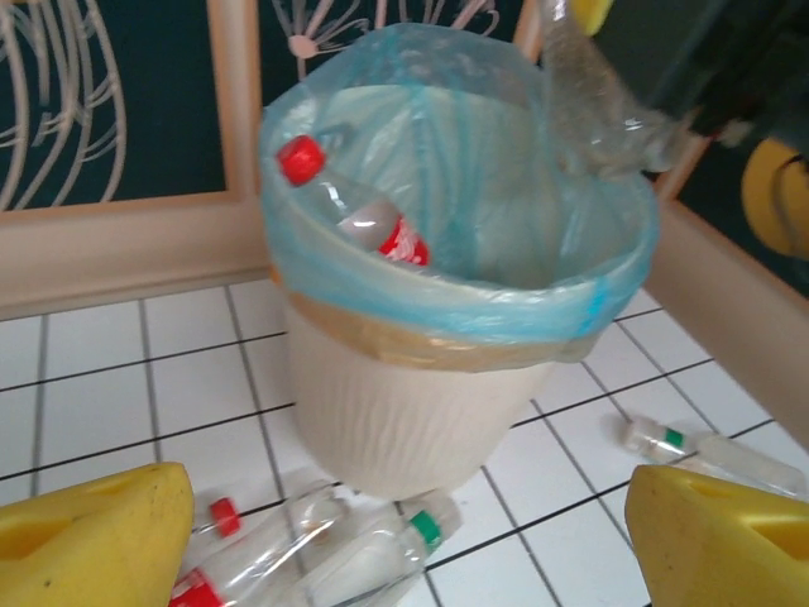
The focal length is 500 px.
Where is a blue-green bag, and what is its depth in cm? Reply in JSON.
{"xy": [507, 304], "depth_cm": 26.0}
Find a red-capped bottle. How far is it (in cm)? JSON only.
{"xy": [362, 215], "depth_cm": 35.4}
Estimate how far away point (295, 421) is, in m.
0.520
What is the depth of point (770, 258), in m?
0.659
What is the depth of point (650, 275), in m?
0.826
